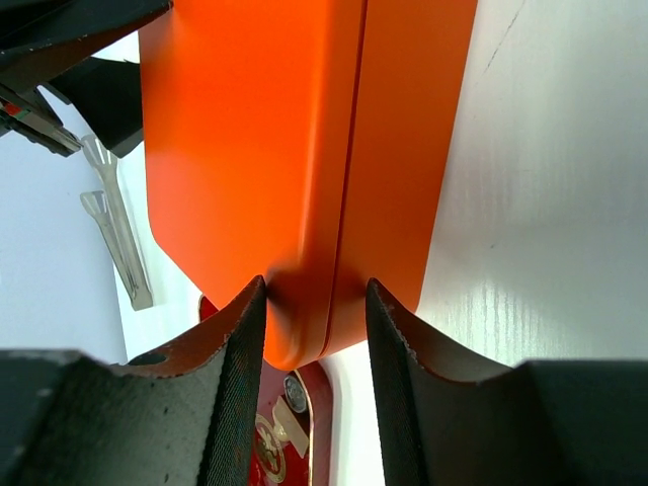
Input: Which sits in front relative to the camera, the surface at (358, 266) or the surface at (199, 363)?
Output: That's the surface at (199, 363).
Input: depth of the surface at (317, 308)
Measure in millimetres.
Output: Its depth is about 134 millimetres.
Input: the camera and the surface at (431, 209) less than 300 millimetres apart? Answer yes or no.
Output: Yes
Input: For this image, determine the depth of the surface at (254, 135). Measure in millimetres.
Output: The surface at (254, 135) sits about 139 millimetres away.
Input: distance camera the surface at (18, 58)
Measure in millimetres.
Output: Maybe 158 millimetres.
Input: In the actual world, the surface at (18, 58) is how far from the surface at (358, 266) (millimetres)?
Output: The distance is about 159 millimetres.
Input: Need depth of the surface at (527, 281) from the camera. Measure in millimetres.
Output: Estimated at 138 millimetres.
